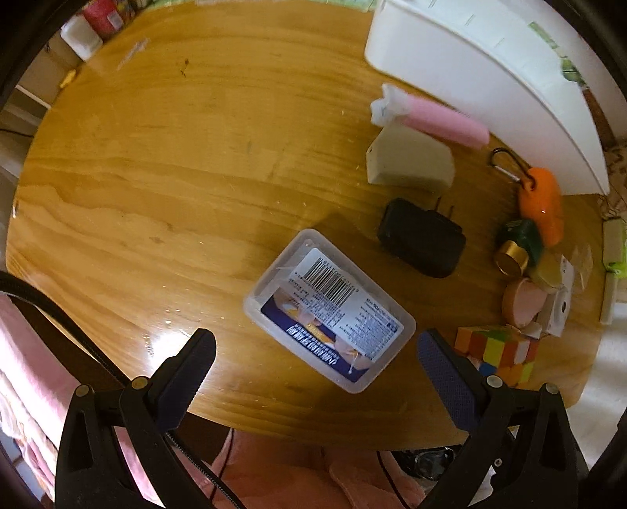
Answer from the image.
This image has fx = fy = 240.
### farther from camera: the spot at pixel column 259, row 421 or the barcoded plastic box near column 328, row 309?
That would be the spot at pixel column 259, row 421.

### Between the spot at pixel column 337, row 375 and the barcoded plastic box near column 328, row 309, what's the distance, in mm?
That's roughly 38 millimeters.

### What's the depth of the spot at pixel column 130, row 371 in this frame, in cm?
It's 14.9 centimeters away.

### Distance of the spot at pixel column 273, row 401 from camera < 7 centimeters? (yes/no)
No

